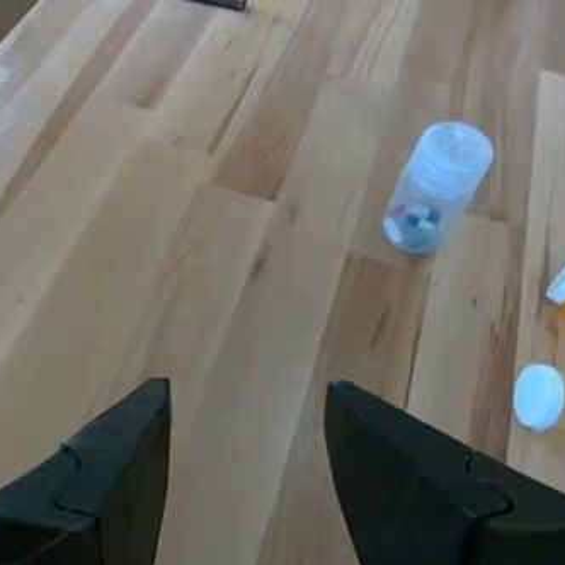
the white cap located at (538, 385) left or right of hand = right
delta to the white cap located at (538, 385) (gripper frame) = right: 5.1 inches, down: 2.1 inches and forward: 4.3 inches
